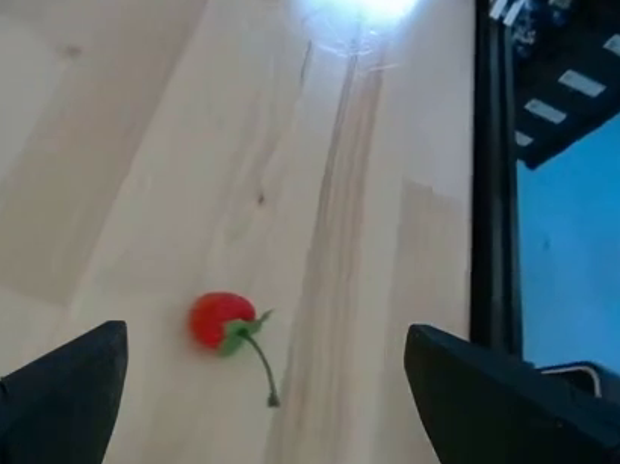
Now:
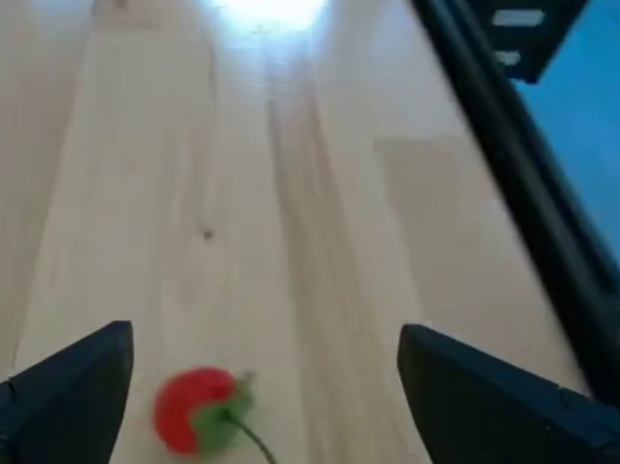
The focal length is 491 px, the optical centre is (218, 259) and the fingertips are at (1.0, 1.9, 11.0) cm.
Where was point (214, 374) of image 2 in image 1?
[243, 302]
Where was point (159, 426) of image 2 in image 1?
[194, 325]
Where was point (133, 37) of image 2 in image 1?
[249, 4]
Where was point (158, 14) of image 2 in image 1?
out of view
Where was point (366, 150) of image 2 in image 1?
[396, 187]
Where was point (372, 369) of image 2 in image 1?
[344, 338]
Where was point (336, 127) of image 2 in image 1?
[380, 157]
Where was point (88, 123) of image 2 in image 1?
[194, 68]
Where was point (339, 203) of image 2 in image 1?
[361, 219]
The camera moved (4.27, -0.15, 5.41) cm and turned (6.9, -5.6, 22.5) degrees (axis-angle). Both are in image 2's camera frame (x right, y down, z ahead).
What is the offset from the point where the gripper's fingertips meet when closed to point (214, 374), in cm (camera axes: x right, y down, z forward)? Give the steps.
In image 1: (243, 302)
Lens distortion: small
With the camera's turn undone = (243, 302) rotated by (-6.9, 5.6, -22.5) degrees = (318, 339)
Shift in x = 318 - 214 = 104 px
Pixels from centre = 318 - 218 = 100 px
Depth = (focal length · move right - pixels from centre · move ahead) / shift = (491 · 4.27 - 100 · 5.41) / 104 = (2096.57 - 541) / 104 = 1555.57 / 104 = 15.0 cm
Right of the camera = (x - centre x) · depth / focal length = (214 - 218) · 15.0 / 491 = -0.1 cm
Down from the camera = (y - centre y) · depth / focal length = (374 - 259) · 15.0 / 491 = 3.5 cm
From the fingertips = (right, down, depth) - fingertips = (-0.1, 3.5, 15.0) - (1.0, 1.9, 11.0) = (-1.1, 1.6, 4.0) cm
Would closing now pinch that exact spot? no
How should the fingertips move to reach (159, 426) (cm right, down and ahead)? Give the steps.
In image 1: (194, 325)
Lens distortion: small
With the camera's turn undone = (194, 325) rotated by (-6.9, 5.6, -22.5) degrees = (280, 380)
Shift in x = 280 - 159 = 121 px
Pixels from centre = 280 - 218 = 62 px
Depth = (focal length · move right - pixels from centre · move ahead) / shift = (491 · 4.27 - 62 · 5.41) / 121 = (2096.57 - 335.42) / 121 = 1761.15 / 121 = 14.6 cm
Right of the camera = (x - centre x) · depth / focal length = (159 - 218) · 14.6 / 491 = -1.8 cm
Down from the camera = (y - centre y) · depth / focal length = (426 - 259) · 14.6 / 491 = 5.0 cm
From the fingertips = (right, down, depth) - fingertips = (-1.8, 5.0, 14.6) - (1.0, 1.9, 11.0) = (-2.8, 3.1, 3.6) cm
Would closing now pinch that exact spot? no
